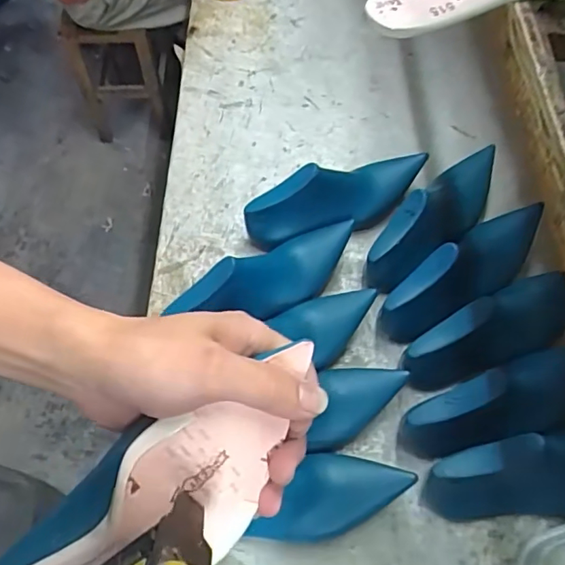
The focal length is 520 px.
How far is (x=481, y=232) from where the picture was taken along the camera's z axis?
0.668 meters

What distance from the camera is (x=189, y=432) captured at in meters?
0.269

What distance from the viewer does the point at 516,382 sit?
20.89 inches

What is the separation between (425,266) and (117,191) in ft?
3.882

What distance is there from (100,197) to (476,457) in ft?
4.367

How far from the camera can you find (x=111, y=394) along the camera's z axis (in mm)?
263

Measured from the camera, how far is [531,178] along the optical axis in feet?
2.322

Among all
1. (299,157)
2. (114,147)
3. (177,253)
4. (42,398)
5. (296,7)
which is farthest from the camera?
(114,147)

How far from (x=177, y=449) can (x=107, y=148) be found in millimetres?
1466

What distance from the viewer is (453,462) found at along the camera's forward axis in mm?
507

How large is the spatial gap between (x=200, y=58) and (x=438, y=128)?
1.352 ft

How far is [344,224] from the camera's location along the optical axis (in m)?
0.653

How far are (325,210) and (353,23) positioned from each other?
1.325ft

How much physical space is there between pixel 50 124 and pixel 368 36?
114.4 cm

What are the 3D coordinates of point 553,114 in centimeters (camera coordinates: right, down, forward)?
(19.2, -12.0, 37.0)

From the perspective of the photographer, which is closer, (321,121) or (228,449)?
(228,449)

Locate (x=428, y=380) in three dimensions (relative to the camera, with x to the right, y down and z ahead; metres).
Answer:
(0.163, 0.109, 0.591)

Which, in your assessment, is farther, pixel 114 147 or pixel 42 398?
pixel 114 147

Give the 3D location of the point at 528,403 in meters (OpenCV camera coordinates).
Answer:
(0.247, 0.121, 0.537)

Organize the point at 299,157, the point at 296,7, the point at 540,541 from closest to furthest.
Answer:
the point at 540,541 < the point at 299,157 < the point at 296,7

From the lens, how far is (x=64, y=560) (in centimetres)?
28.9

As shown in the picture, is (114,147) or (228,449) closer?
(228,449)

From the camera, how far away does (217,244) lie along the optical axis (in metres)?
0.686
